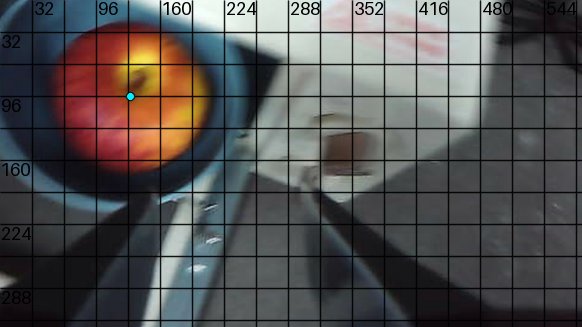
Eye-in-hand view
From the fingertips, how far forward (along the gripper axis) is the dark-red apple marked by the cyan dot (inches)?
4.4

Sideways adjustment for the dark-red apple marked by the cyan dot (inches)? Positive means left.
1.8

